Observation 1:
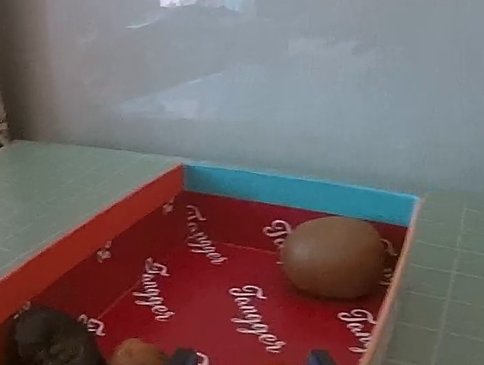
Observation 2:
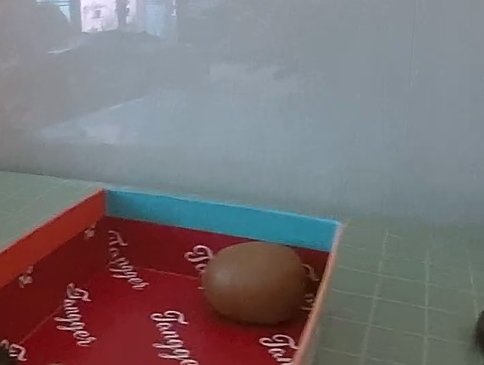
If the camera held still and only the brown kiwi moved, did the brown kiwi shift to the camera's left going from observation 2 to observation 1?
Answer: no
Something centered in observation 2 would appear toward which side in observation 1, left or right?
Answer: right
